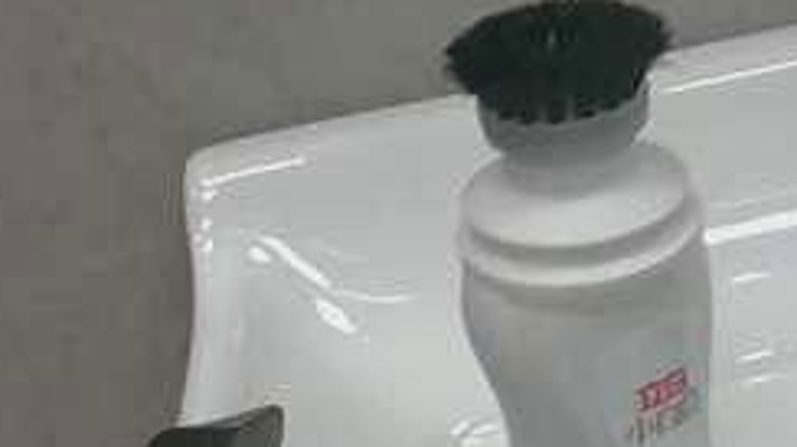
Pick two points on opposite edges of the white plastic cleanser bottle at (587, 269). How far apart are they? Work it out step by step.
Real size ≈ 3.8 cm
Edges: (463, 278), (707, 262)
Size in the image = √((707 − 463)² + (278 − 262)²) = 245 px
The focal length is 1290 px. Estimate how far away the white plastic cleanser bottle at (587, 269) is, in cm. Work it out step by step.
Distance from the camera = focal length × real size / size in the image = 1290 × 3.8 / 245 = 20.0 cm
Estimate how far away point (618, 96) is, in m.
0.183
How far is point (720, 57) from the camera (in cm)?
38.6
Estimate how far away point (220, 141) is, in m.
0.392
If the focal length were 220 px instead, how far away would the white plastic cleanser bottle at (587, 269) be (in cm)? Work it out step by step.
Distance from the camera = focal length × real size / size in the image = 220 × 3.8 / 245 = 3.4 cm
